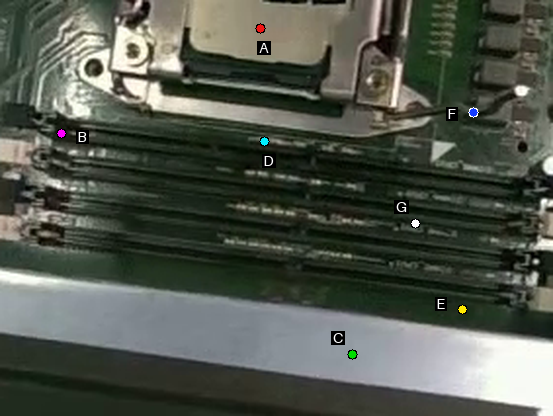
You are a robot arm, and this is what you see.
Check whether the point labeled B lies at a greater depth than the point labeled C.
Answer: yes
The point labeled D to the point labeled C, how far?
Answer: I'd say 16.0 centimetres.
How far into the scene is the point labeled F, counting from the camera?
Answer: It's 22.3 centimetres away.
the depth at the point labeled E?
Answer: 21.9 centimetres or so.
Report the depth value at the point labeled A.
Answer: The camera is 22.8 centimetres from the point labeled A.
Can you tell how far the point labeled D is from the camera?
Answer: Roughly 23.1 centimetres.
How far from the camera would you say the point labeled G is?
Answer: The point labeled G sits about 22.5 centimetres away.
